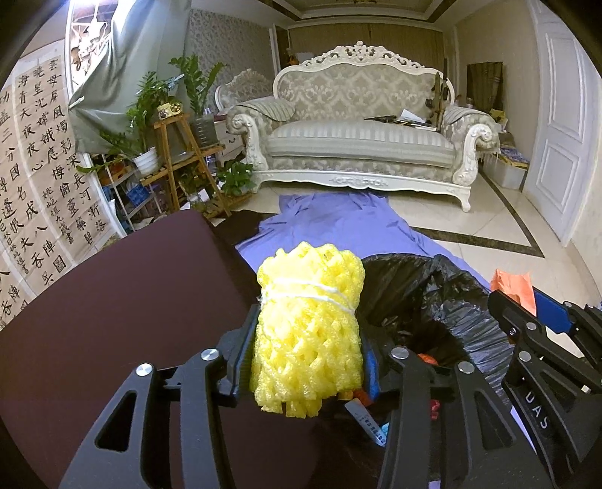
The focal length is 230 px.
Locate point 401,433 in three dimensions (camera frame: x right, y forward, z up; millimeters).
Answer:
(25, 42, -46)

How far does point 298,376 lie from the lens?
6.9 centimetres

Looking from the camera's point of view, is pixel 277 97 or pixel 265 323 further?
pixel 277 97

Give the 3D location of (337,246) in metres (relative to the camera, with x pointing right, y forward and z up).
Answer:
(0.168, 1.152, 0.037)

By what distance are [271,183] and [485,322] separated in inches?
69.15

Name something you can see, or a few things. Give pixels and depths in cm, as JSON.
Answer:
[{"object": "black-bagged round trash bin", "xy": [451, 301], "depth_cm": 26.6}, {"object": "dark maroon worktop", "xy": [113, 301], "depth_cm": 18.7}]

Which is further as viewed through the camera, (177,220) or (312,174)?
(312,174)

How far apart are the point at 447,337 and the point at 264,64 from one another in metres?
4.68

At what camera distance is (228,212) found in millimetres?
1484

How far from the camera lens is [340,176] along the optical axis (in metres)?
1.46

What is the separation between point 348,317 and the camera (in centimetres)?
8.7

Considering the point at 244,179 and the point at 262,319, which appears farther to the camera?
the point at 244,179

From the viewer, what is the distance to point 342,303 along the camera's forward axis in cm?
8.9

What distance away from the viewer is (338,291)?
9.1cm

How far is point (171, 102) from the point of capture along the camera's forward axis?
0.93m

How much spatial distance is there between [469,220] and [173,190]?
6.088 feet

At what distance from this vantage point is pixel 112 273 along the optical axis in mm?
222

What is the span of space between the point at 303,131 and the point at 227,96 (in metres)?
1.91
